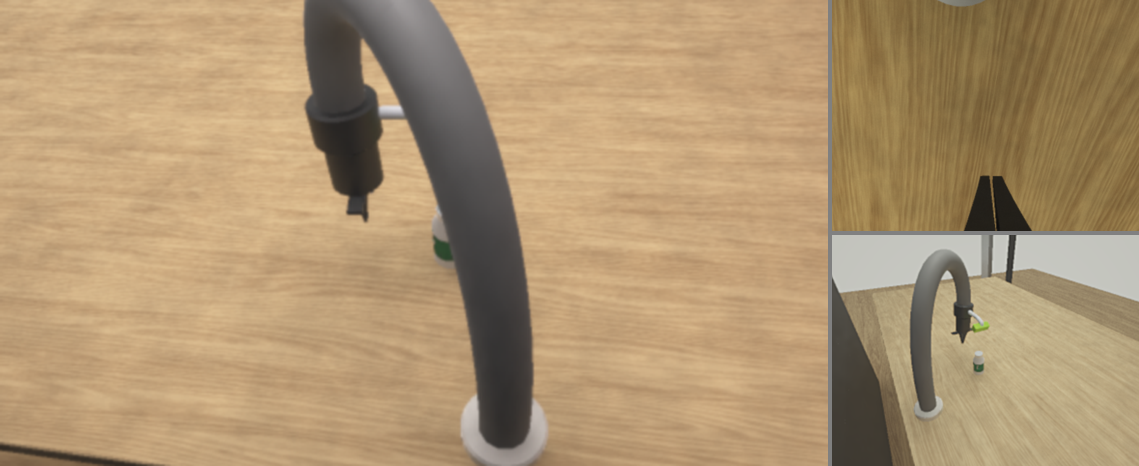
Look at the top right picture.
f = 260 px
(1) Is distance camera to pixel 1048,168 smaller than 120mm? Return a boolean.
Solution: False
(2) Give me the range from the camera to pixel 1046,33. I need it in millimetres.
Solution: ~192mm.
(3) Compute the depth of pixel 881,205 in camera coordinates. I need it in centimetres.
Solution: ~24.1cm.
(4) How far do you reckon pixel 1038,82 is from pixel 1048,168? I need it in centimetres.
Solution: ~8.8cm.
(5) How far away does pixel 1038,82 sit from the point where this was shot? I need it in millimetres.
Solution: ~209mm.
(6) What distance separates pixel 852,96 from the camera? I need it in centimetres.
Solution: ~18.9cm.
